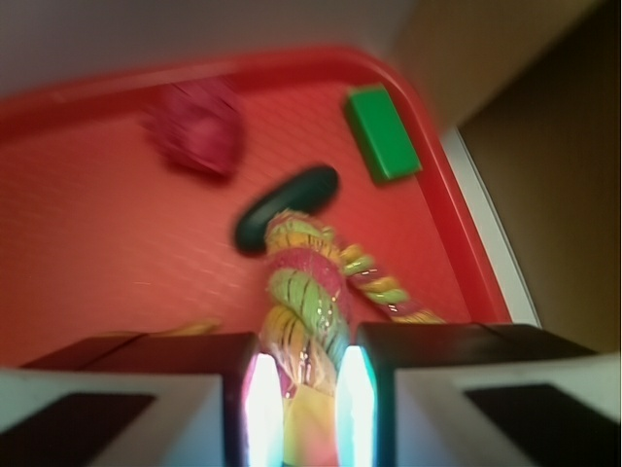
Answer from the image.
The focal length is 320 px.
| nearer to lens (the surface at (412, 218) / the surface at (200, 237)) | the surface at (200, 237) |
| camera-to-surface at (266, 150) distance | 20 centimetres |
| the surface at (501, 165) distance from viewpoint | 21 centimetres |
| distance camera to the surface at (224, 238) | 18 centimetres |
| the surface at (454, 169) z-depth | 23 centimetres |
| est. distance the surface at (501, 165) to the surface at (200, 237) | 20 centimetres |
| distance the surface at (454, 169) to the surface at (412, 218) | 6 centimetres |
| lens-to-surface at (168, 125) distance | 15 centimetres |
